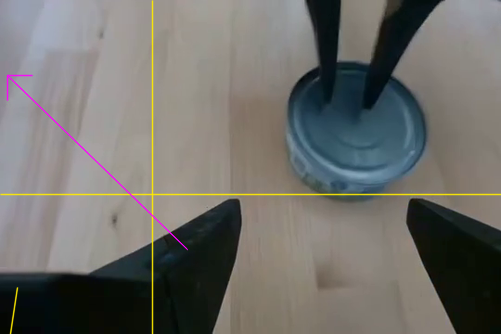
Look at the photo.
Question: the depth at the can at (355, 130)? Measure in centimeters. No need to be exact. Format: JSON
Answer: {"answer_cm": 17}

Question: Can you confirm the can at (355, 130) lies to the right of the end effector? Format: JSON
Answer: {"answer": true}

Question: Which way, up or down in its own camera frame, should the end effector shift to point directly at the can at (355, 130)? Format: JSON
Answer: {"answer": "up"}

